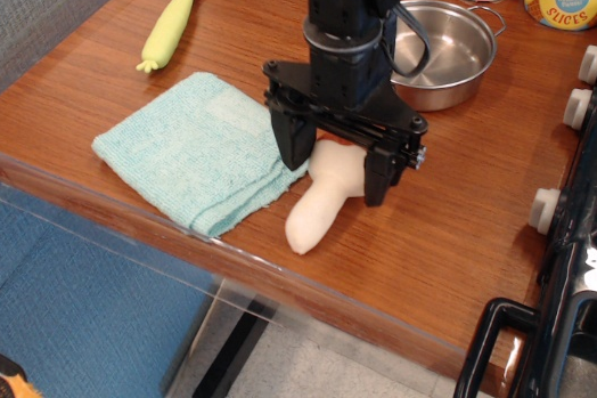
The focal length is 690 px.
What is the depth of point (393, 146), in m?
0.367
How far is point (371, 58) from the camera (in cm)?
35.8
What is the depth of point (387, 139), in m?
0.369
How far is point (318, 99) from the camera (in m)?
0.373
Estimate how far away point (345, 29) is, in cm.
33.2
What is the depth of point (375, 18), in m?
0.343
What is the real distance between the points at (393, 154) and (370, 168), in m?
0.019
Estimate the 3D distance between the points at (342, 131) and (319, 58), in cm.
5.2
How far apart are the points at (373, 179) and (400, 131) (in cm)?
3.8
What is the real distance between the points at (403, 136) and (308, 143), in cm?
7.9
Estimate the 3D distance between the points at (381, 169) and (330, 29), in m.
0.083
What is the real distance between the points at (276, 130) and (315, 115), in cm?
2.7
